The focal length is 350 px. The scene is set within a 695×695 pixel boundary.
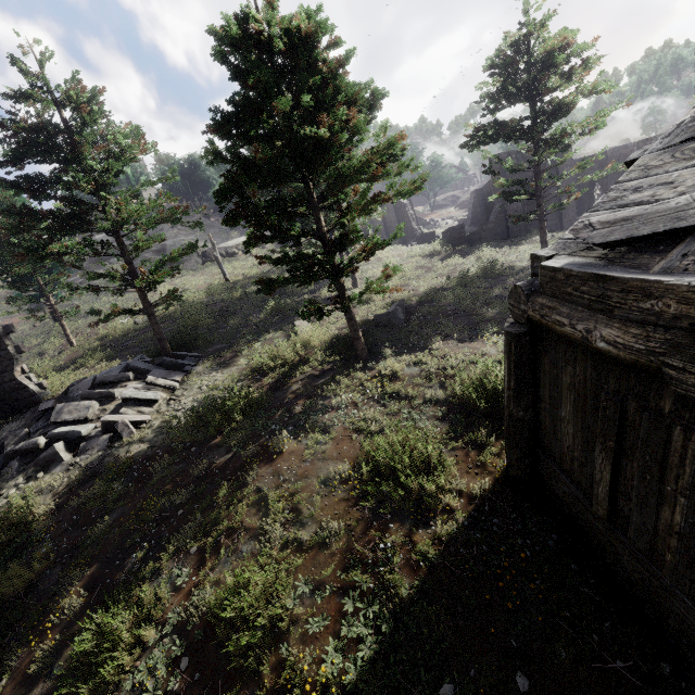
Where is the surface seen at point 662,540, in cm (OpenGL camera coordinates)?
(300, -183, -331)

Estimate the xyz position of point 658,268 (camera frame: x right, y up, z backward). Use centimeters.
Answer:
(263, 67, -294)

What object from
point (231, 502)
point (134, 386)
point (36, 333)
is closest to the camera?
point (231, 502)

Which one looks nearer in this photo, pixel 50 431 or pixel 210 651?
pixel 210 651

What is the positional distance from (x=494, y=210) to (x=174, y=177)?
877 inches

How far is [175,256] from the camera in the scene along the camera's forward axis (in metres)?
13.6

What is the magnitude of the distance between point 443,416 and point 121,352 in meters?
17.4

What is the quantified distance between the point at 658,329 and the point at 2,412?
20.6 m

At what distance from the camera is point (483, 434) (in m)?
7.04

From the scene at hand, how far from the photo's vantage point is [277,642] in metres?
4.43

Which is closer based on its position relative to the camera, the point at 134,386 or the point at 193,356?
the point at 134,386

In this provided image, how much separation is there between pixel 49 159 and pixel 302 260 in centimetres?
951

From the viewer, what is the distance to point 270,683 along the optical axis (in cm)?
407

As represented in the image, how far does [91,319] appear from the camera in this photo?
25.7 m

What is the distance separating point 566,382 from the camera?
432 cm

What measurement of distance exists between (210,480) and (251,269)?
89.3 ft

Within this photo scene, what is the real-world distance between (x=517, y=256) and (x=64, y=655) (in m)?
23.0

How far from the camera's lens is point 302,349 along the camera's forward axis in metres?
12.5

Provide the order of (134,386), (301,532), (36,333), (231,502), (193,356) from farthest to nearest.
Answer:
(36,333) → (193,356) → (134,386) → (231,502) → (301,532)

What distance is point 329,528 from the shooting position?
5.59 m

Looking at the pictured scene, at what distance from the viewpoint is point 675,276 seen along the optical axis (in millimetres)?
2742

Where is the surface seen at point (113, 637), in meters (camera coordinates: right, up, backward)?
(-3.17, -3.93, -4.71)

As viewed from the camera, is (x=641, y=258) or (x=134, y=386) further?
(x=134, y=386)
